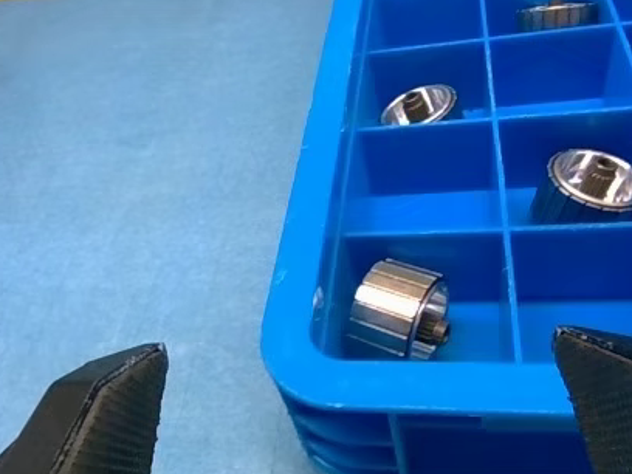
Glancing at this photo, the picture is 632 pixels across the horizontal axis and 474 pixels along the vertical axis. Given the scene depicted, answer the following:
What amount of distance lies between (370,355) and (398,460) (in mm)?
36

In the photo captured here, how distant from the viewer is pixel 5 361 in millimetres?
247

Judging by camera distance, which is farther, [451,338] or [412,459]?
[451,338]

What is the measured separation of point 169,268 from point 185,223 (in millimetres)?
28

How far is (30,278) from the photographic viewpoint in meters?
0.281

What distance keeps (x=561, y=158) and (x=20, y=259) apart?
0.245 metres

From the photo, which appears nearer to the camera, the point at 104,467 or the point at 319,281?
the point at 104,467

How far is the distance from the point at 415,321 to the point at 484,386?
0.044 m

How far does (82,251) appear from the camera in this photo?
28.7 centimetres

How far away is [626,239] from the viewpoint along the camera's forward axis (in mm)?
184

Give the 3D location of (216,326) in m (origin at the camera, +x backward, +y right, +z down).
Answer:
(-0.237, -0.040, 0.036)

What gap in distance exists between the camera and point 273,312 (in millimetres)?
158

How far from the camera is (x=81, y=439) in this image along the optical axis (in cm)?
7.0

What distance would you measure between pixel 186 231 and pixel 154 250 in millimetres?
17

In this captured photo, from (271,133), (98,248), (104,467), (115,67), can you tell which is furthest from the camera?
(115,67)

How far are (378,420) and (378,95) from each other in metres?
0.190

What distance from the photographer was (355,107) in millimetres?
240

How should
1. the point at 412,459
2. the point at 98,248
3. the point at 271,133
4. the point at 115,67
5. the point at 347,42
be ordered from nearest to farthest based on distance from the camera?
the point at 412,459
the point at 347,42
the point at 98,248
the point at 271,133
the point at 115,67

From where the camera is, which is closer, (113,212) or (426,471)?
(426,471)

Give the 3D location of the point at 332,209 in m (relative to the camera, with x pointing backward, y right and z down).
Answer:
(-0.188, 0.005, -0.008)

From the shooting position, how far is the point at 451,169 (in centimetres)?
24.7

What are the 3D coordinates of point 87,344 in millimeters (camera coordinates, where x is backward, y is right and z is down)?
(-243, -94, 45)

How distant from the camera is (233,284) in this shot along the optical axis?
9.88 inches
